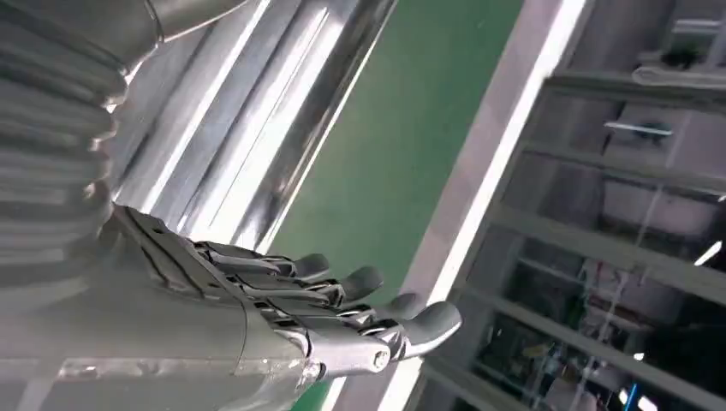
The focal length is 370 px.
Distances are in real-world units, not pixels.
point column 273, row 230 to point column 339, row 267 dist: 247 mm.
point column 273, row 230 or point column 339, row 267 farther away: Point column 339, row 267.
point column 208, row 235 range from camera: 255 mm.
